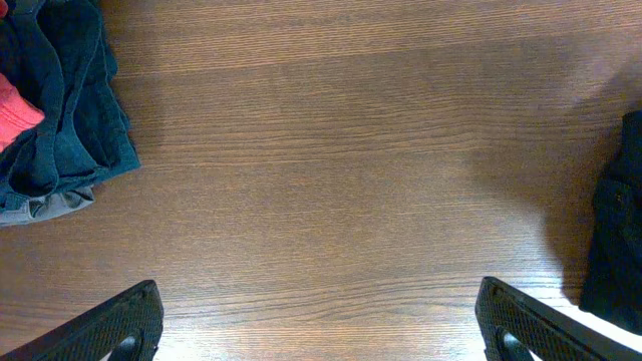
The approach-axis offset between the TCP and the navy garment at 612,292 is 16.5 centimetres.
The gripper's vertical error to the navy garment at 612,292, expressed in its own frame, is 16.3 centimetres down.
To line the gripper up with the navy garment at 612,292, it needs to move 28.3 centimetres to the right.
